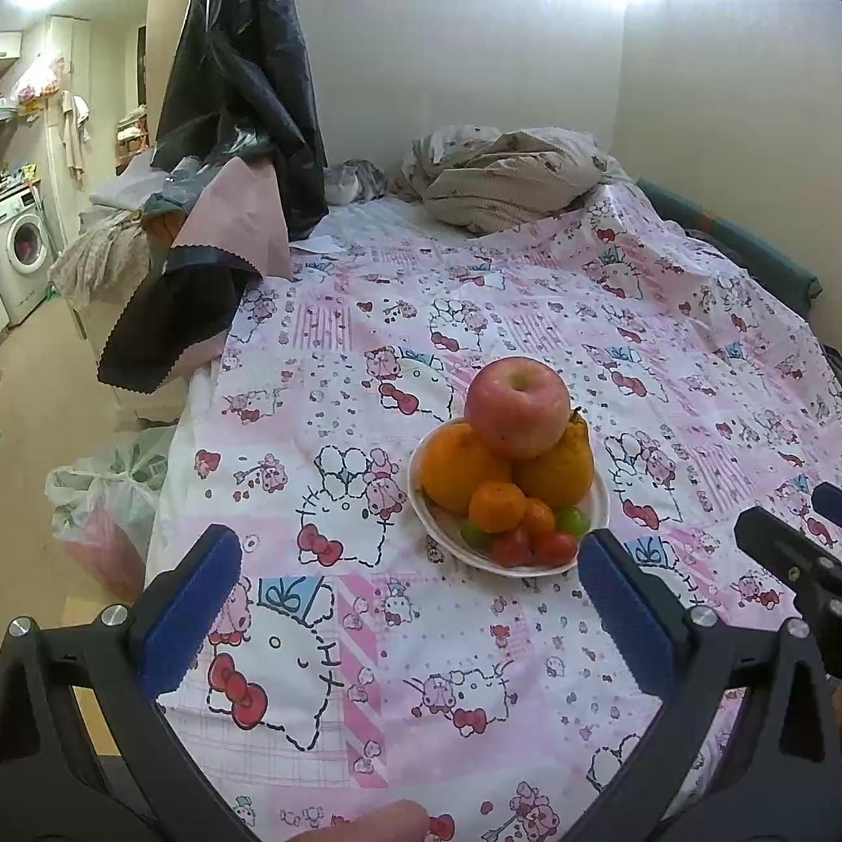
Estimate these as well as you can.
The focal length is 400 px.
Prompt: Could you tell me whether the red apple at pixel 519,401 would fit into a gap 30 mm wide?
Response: No

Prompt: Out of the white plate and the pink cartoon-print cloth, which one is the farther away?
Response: white plate

